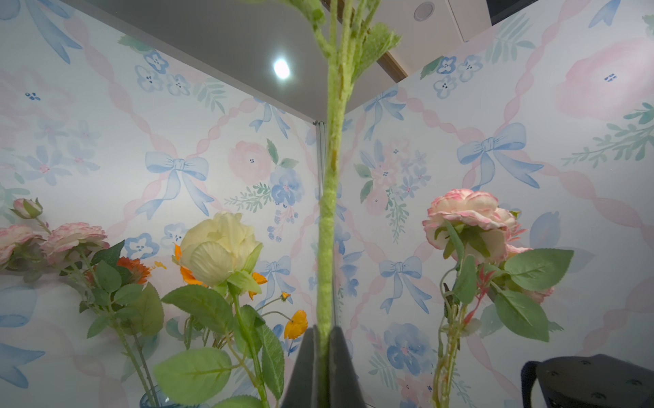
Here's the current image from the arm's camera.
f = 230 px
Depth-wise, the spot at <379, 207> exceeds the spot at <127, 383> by 0.332 metres.
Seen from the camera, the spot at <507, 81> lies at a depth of 0.557 metres.
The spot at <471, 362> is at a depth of 0.577 metres.
